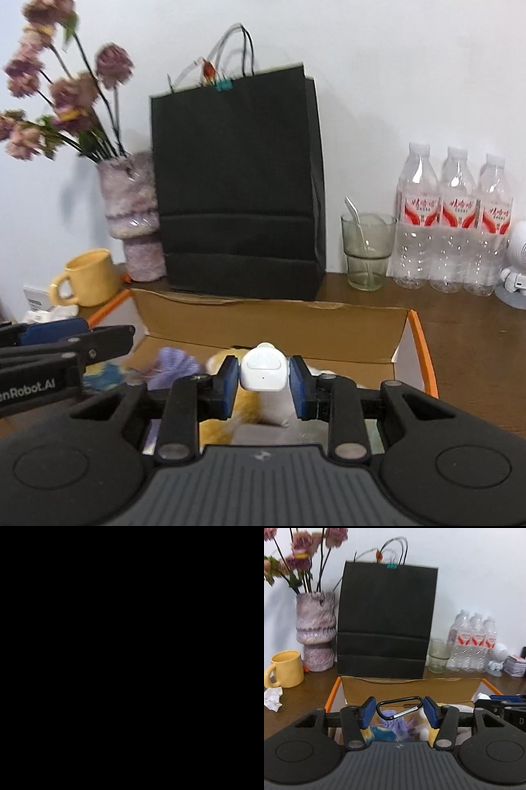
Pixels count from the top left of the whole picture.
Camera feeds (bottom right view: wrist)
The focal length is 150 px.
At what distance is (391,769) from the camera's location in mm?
43

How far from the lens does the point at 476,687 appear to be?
33.4 cm

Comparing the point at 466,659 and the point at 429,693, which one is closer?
the point at 429,693

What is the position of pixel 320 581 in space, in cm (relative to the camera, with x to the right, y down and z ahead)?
(-19.9, -20.7, 32.5)

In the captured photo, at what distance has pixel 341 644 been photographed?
0.399 meters

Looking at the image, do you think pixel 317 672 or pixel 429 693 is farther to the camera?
pixel 317 672

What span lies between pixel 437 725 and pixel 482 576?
593 millimetres

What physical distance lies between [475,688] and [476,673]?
0.232 meters

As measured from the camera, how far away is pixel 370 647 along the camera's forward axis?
16.12 inches

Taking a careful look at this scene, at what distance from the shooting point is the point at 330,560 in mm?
403

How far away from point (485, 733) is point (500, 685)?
1.705 ft

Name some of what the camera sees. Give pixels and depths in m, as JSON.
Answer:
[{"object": "black paper bag", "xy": [385, 621], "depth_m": 0.389}, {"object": "yellow mug", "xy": [285, 668], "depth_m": 0.310}, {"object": "open cardboard box", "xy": [411, 687], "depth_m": 0.306}, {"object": "black carabiner", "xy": [399, 707], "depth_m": 0.318}]

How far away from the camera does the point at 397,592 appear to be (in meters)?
0.366

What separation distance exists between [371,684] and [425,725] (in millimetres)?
136

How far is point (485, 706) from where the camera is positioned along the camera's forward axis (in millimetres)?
154

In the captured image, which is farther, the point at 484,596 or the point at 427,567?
the point at 484,596

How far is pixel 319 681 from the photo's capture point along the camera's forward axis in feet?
1.259

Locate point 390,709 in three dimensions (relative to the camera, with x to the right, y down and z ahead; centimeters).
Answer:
(-0.9, 10.6, 30.8)
